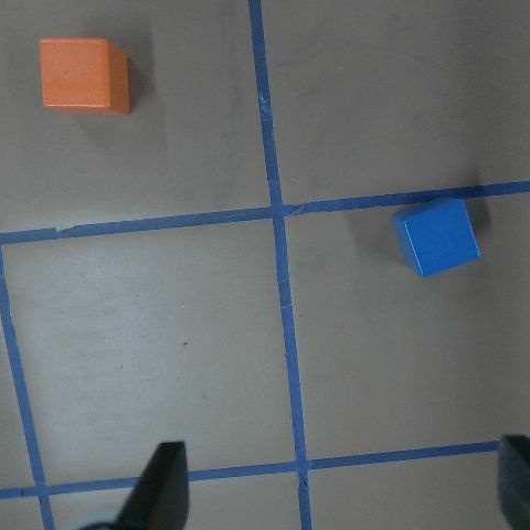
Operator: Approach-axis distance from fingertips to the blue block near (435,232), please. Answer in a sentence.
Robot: Projected onto the approach axis, the distance from the fingertips to the blue block near (435,232) comes to 9.6 inches.
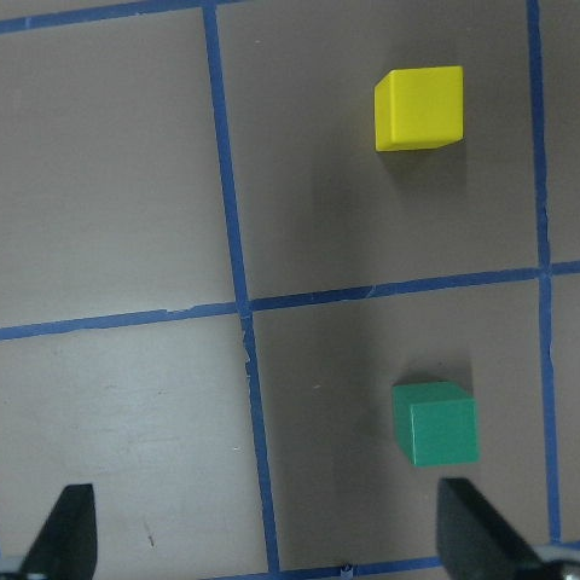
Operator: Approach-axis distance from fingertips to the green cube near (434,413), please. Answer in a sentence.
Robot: Projected onto the approach axis, the distance from the fingertips to the green cube near (434,413) comes to 9.8 inches.
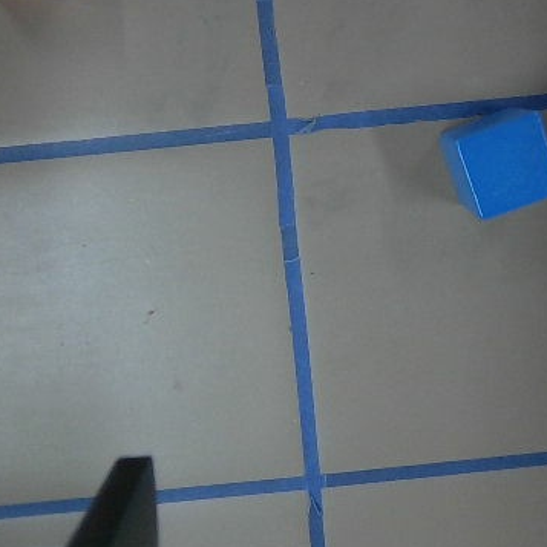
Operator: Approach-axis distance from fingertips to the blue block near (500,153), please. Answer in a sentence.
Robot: Projected onto the approach axis, the distance from the fingertips to the blue block near (500,153) comes to 9.6 inches.
